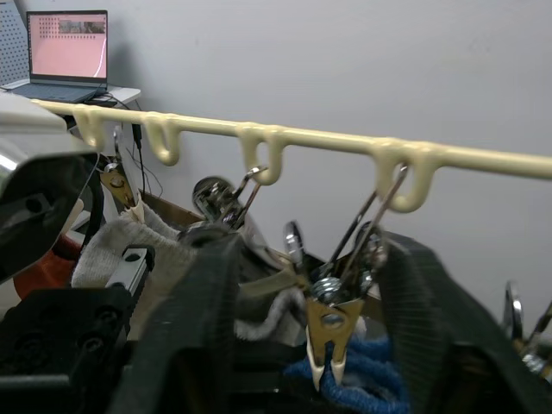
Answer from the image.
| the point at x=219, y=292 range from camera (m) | 0.072 |
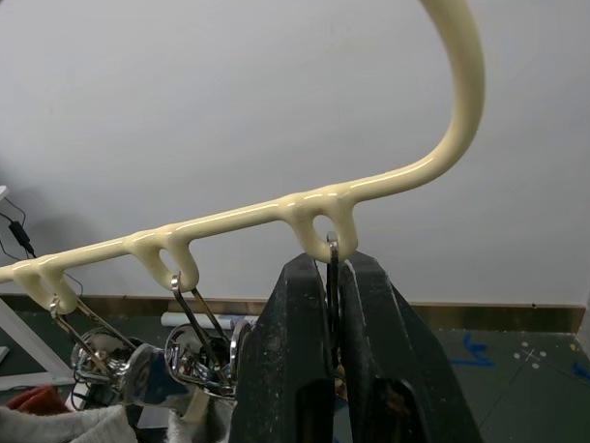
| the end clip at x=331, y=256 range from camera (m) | 0.090 |
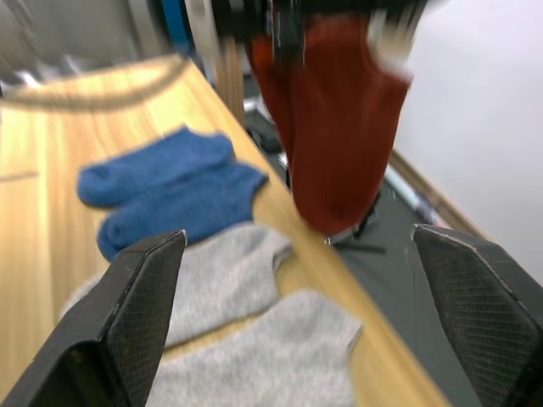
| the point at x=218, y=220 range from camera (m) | 0.344 |
